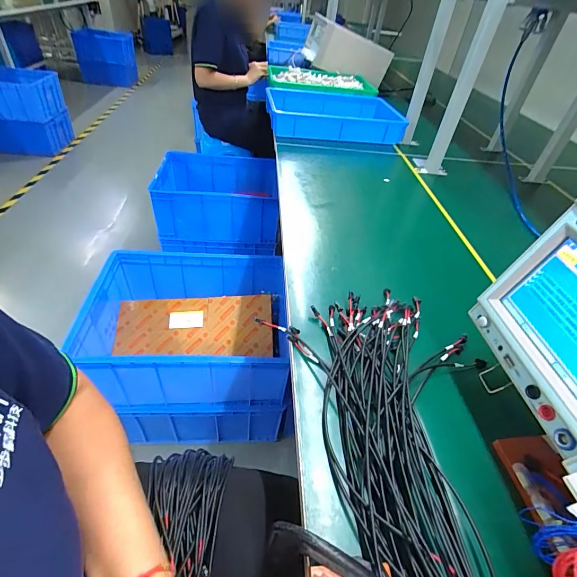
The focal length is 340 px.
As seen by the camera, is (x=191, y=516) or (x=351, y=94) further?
(x=351, y=94)

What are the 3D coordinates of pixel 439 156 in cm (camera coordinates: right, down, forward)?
(43.0, -37.4, 96.6)

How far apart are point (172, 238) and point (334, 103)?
0.847 meters

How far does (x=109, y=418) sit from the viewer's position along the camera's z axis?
35.0cm

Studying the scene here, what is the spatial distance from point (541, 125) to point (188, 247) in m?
1.437

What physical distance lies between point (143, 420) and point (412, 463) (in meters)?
0.781

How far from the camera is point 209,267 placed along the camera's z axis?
3.539 feet

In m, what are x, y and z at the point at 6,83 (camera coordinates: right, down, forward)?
(-1.687, -1.225, 2.032)

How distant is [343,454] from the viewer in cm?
38.0

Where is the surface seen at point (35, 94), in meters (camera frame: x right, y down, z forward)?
(-1.624, -1.246, 2.186)

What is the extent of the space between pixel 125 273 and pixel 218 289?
292mm

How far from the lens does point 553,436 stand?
313mm

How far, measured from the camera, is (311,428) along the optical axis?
0.394 metres

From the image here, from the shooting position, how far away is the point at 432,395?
18.93 inches

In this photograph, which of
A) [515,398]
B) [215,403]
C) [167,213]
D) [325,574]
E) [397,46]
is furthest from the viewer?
[397,46]

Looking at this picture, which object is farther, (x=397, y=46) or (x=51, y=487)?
(x=397, y=46)

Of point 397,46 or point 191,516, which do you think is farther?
point 397,46

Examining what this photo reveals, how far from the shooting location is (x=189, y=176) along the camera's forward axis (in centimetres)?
173.9

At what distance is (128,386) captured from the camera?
33.39 inches

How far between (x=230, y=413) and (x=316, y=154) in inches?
30.47

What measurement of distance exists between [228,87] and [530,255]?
170.0 cm

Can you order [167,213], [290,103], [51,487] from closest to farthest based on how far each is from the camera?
[51,487], [290,103], [167,213]

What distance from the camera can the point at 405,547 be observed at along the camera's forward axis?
0.298m
